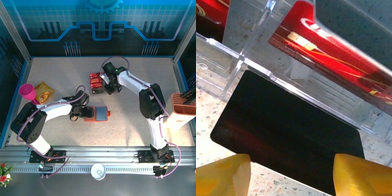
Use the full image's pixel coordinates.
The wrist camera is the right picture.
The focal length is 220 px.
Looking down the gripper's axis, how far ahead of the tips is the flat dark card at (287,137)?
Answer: Ignoring sideways offset, the flat dark card at (287,137) is ahead of the fingertips along the approach axis by 0.7 in.
